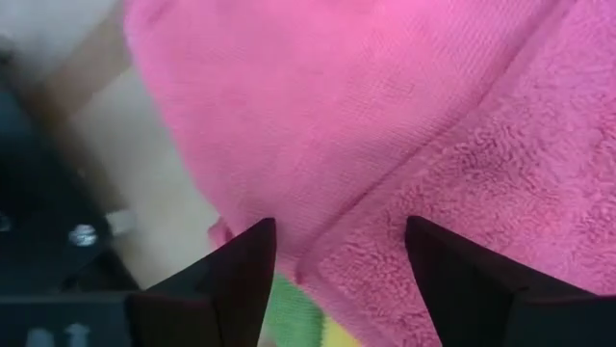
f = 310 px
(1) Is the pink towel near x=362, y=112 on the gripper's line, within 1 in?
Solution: no
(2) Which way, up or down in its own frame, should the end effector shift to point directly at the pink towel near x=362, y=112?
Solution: Up.
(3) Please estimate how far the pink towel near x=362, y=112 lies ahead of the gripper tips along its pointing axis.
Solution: 1.5 cm.
